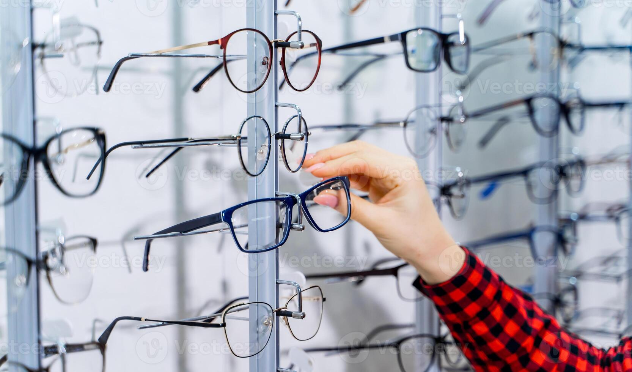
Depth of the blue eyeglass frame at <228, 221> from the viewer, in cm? Roughly 50.9 cm.
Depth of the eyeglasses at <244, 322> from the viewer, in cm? Roughly 54.8 cm.
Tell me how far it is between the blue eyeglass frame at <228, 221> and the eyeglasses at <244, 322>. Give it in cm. Roughly 8.8 cm.
